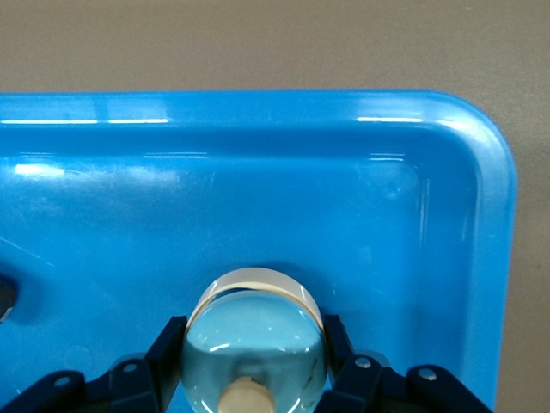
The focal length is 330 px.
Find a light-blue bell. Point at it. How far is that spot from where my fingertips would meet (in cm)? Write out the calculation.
Where the fingertips would meet: at (255, 329), depth ≈ 16.4 cm
Light-blue bell: at (253, 344), depth ≈ 11.6 cm
Ahead = object depth − fingertip depth = 11.6 − 16.4 = -4.8 cm
Right of the fingertips ≈ 0.3 cm
Down from the fingertips ≈ -1.2 cm
Straight-line distance = √(ahead² + right² + down²) = √((-4.8)² + 0.3² + (-1.2)²) = 5.0 cm
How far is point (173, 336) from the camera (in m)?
0.134
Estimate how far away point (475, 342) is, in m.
0.129
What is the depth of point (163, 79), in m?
0.156
